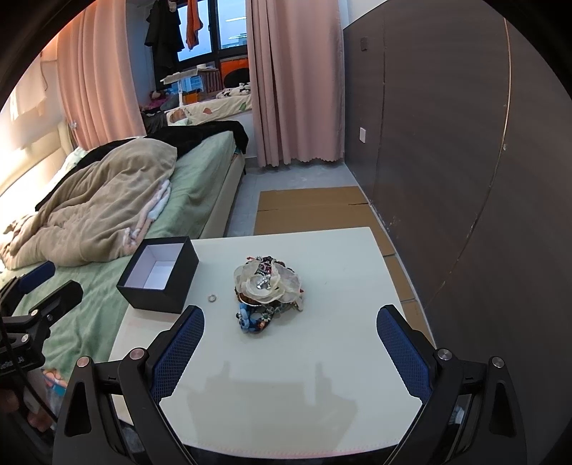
the white table at column 333, row 361 camera depth (centimetres): 23.1
depth at point column 206, row 146 (centimetres): 98.3
point column 387, row 333 depth (from camera) (centimetres): 9.3
depth reading for point column 317, row 404 (centimetres): 19.5
point column 341, row 200 depth beyond point column 417, row 282 (centimetres): 53.1
